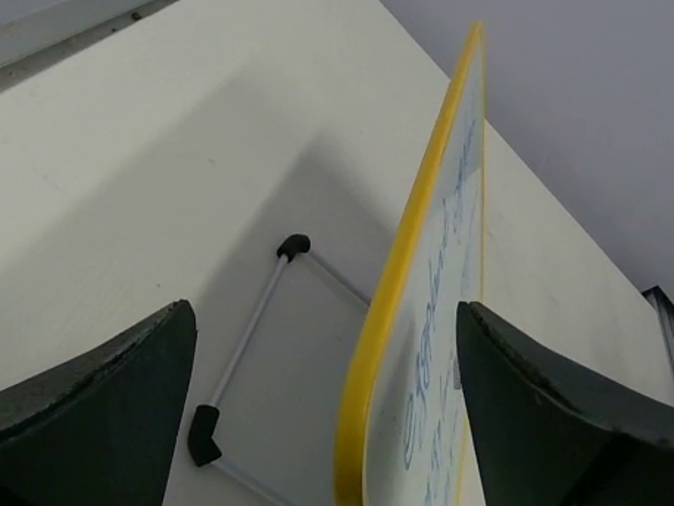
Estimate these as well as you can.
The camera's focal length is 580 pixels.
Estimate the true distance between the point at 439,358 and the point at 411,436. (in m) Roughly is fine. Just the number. 0.05
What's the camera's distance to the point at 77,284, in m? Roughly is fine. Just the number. 0.26
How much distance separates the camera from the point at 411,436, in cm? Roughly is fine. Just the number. 16
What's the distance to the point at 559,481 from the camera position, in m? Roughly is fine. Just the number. 0.08
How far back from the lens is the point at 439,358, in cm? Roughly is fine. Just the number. 21
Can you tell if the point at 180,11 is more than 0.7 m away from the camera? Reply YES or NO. NO
